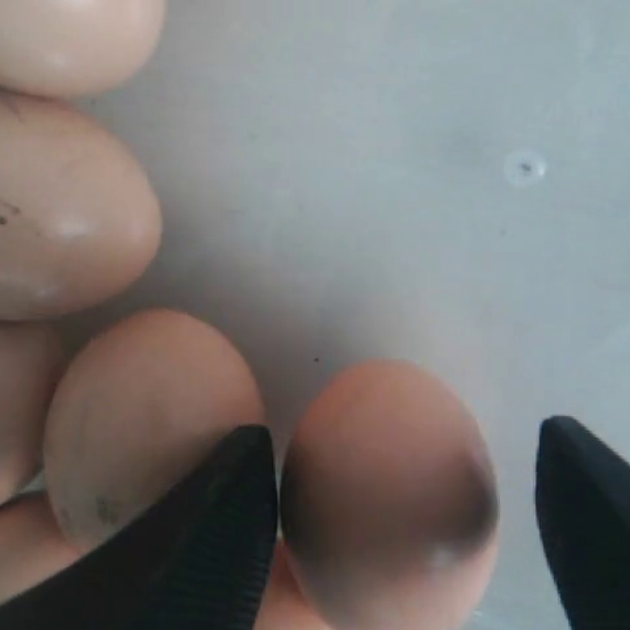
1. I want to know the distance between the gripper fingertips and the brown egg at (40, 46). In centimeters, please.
9.3 centimeters
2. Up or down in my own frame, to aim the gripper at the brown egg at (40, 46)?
up
